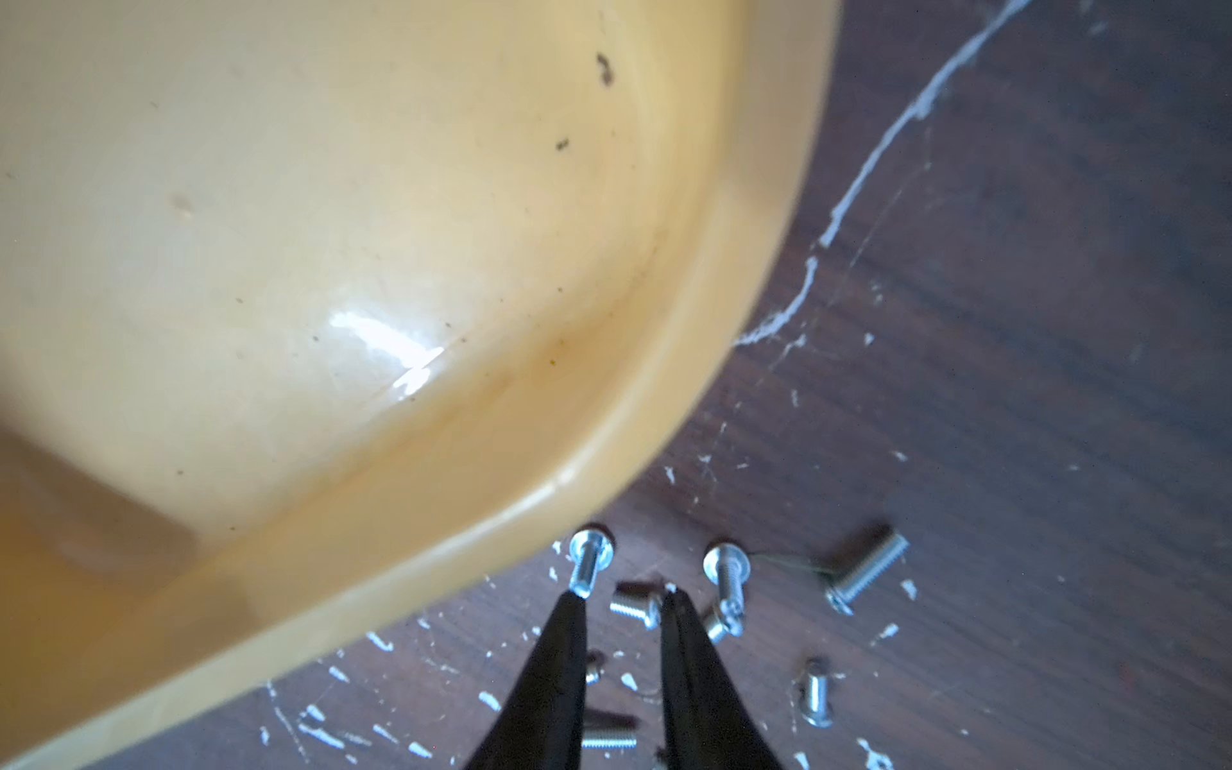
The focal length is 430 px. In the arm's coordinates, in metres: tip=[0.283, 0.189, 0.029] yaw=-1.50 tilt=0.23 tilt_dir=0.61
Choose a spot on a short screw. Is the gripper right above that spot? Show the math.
Short screw: at (725, 563)
Where the gripper would land: (627, 556)
Gap right in the picture: about 0.025 m
Gap up in the picture: about 0.002 m
Picture right, in the arm's axes = (cos(yaw), sin(yaw)) = (cos(-1.50), sin(-1.50)) = (0.071, -0.997)
Picture up, in the arm's axes = (-sin(yaw), cos(yaw)) = (0.997, 0.071)
Move = gap right * picture right + gap up * picture up = 0.025 * (0.071, -0.997) + 0.002 * (0.997, 0.071) = (0.004, -0.025) m
Target = tip + move = (0.283, 0.189) + (0.004, -0.025) = (0.287, 0.164) m
Length of the move = sqrt(0.004^2 + (-0.025)^2) = 0.025 m
Lined up (within 0.02 m)? 0.025 >= 0.02, so no
